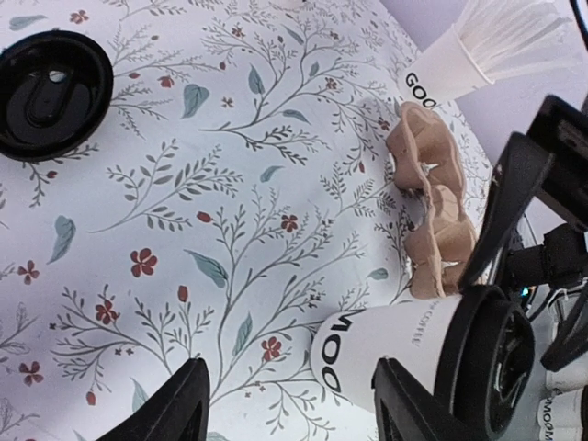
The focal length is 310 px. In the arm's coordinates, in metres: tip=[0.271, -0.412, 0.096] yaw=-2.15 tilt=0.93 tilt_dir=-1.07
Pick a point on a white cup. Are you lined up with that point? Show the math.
White cup: pixel (446, 73)
Spot straight below the gripper: (208, 349)
Offset right in the picture ≈ 0.226 m
Offset up in the picture ≈ 0.281 m
Picture right, in the arm's axes = (cos(yaw), sin(yaw)) = (cos(-2.15), sin(-2.15)) = (-0.547, -0.837)
Picture up, in the arm's axes = (-sin(yaw), cos(yaw)) = (0.837, -0.547)
Move = offset right × picture right + offset up × picture up = 0.226 × (-0.547, -0.837) + 0.281 × (0.837, -0.547) = (0.112, -0.343) m
New position = tip + move = (0.271, -0.412) + (0.112, -0.343) = (0.383, -0.755) m
Length of the move = √(0.112² + (-0.343)²) = 0.361 m
Lined up (within 0.02 m)? 0.361 ≥ 0.02, so no
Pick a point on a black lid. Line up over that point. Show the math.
Black lid: pixel (56, 73)
Spot straight below the gripper: (208, 349)
Offset right in the picture ≈ -0.127 m
Offset up in the picture ≈ 0.155 m
Picture right, in the arm's axes = (cos(yaw), sin(yaw)) = (cos(-2.15), sin(-2.15)) = (-0.547, -0.837)
Picture up, in the arm's axes = (-sin(yaw), cos(yaw)) = (0.837, -0.547)
Move = offset right × picture right + offset up × picture up = -0.127 × (-0.547, -0.837) + 0.155 × (0.837, -0.547) = (0.199, 0.022) m
New position = tip + move = (0.271, -0.412) + (0.199, 0.022) = (0.470, -0.390) m
Length of the move = √(0.199² + 0.022²) = 0.200 m
Lined up before moving (within 0.02 m)? 0.200 ≥ 0.02, so no
